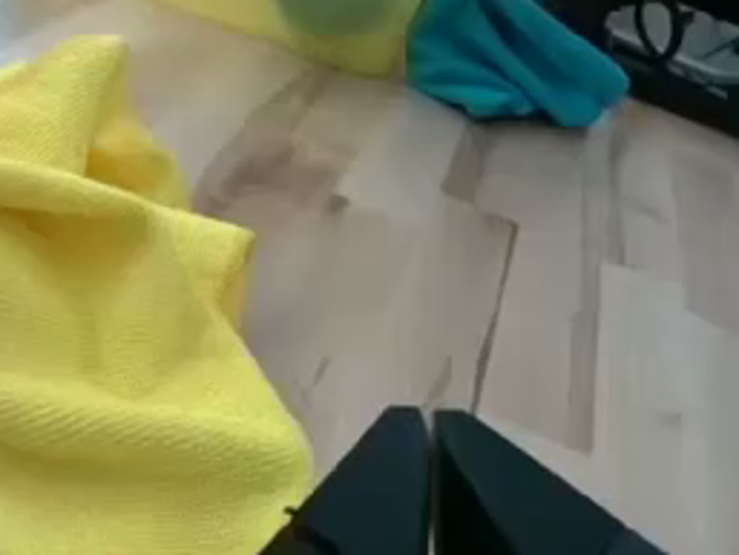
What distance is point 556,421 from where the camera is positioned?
36.0 centimetres

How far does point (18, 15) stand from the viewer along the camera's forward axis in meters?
0.490

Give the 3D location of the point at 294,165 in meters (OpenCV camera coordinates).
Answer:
(-0.037, -0.055, 0.455)

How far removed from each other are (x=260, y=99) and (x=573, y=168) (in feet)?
0.605

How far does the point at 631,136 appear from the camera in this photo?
59.9 cm

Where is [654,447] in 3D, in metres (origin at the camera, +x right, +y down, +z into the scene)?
(0.110, 0.066, 0.365)

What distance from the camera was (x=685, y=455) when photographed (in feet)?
1.207

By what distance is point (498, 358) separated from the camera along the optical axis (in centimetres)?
38.0

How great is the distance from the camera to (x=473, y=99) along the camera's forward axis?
23.00 inches

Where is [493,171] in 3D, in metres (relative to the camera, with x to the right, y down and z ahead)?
(0.066, -0.058, 0.508)

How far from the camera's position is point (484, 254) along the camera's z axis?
0.441 meters

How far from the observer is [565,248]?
0.468 metres

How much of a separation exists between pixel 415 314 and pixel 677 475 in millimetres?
119

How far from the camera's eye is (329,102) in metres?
0.517
